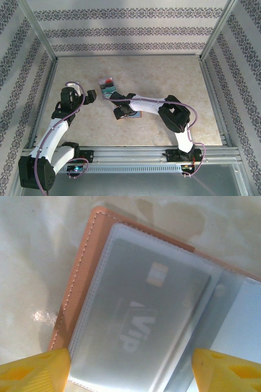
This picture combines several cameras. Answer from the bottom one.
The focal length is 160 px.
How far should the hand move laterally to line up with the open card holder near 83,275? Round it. The left-right offset of the open card holder near 83,275 with respect to the end effector is 3 centimetres left.
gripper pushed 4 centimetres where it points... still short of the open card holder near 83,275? No
